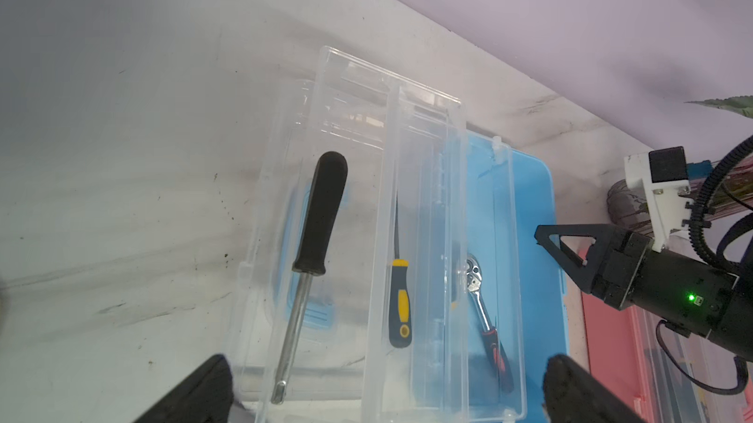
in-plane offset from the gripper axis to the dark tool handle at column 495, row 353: right by 118 millimeters, then down by 235 millimeters
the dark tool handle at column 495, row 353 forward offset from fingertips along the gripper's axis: 188 millimeters
